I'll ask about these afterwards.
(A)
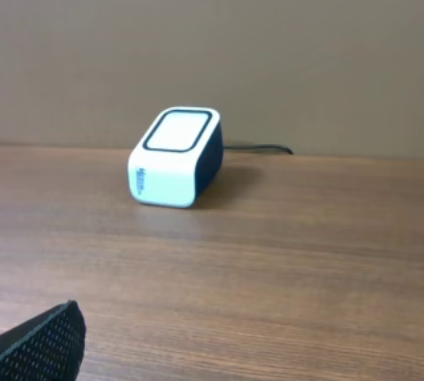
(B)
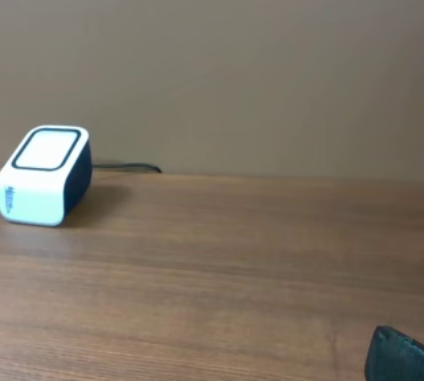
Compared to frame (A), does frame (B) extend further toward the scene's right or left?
Right.
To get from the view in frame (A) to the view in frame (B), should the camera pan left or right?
Right.
